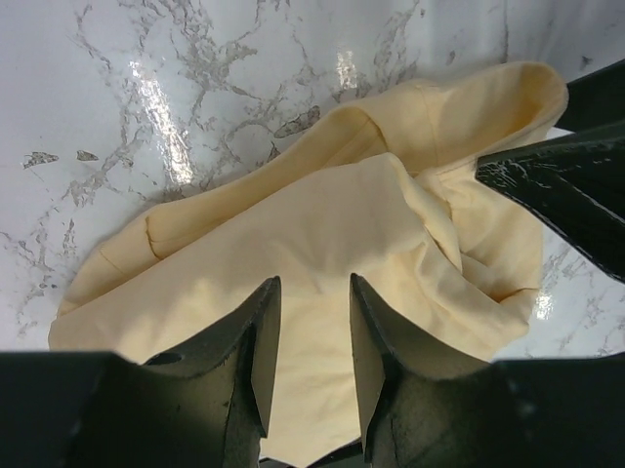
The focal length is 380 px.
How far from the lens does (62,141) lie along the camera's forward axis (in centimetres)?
18.1

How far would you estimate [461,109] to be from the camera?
200 millimetres

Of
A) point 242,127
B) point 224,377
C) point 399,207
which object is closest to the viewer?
point 224,377

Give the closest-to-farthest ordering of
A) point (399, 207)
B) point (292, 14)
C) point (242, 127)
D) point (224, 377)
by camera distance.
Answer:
point (224, 377) → point (399, 207) → point (292, 14) → point (242, 127)

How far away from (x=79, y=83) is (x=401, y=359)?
18.2 centimetres

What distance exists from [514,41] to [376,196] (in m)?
0.12

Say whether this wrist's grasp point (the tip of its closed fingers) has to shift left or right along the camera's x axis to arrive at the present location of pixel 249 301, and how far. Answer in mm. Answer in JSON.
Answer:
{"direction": "left", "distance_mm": 19}

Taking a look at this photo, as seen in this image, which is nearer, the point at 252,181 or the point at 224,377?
the point at 224,377

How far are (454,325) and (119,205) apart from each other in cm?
20.0

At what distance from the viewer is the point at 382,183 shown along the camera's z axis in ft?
0.52

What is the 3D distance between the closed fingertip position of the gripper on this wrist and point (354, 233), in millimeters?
27

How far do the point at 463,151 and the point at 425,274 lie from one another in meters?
0.07

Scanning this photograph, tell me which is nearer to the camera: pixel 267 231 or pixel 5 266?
pixel 267 231

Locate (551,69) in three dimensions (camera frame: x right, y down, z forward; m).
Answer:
(0.119, -0.085, 0.194)

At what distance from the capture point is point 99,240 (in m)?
0.21

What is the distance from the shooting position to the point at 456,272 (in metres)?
0.22

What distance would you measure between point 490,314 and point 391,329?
15.4cm

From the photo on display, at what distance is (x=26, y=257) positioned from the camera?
20.7cm

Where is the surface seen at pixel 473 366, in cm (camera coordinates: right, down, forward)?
(2.8, 2.3, 6.8)

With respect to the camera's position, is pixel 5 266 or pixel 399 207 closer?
pixel 399 207

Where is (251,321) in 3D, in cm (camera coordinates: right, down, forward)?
(-1.7, 2.2, 9.7)

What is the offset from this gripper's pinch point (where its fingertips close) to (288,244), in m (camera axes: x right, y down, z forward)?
(-0.011, -0.015, 0.016)

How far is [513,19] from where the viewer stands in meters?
0.19

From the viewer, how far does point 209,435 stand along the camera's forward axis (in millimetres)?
60

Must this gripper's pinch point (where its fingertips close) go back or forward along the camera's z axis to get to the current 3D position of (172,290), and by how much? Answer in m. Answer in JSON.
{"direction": "forward", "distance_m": 0.028}

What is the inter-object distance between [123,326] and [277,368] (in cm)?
10.6

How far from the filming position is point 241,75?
0.18 m
